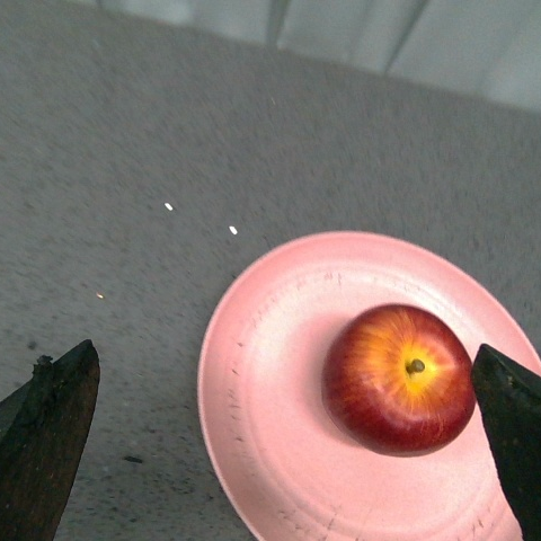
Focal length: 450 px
1. Looking at the picture, what's the actual width of the apple? Tell me briefly.
Best guess: 7.5cm.
